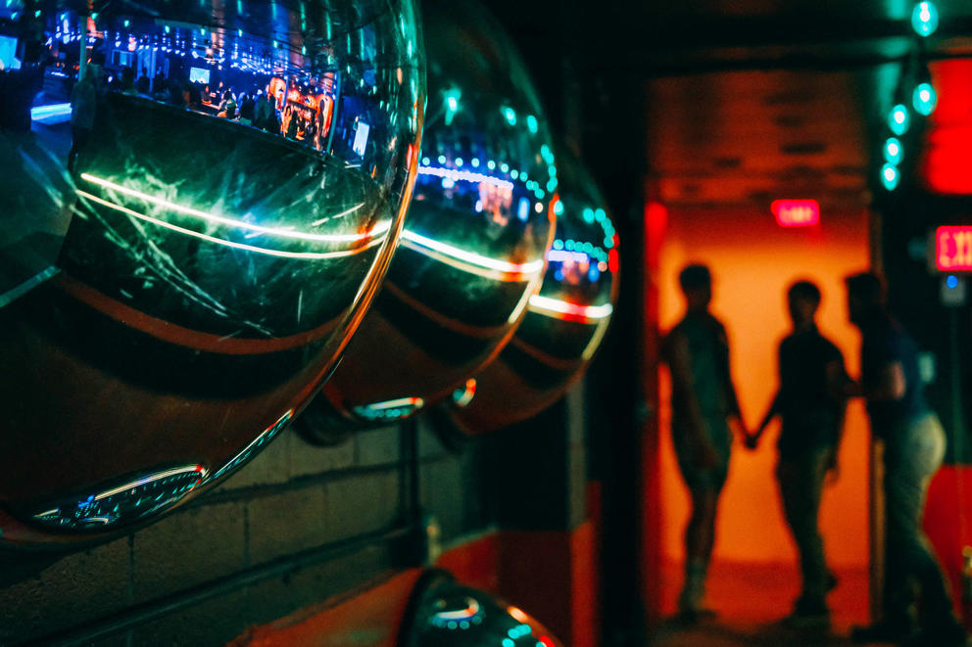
[request] what is distance of the silver mirrored sphere at (553, 314) to the camera
Report lengths in m. Reply in plain English.
[reply] The silver mirrored sphere at (553, 314) appears at a camera distance of 3.72 m.
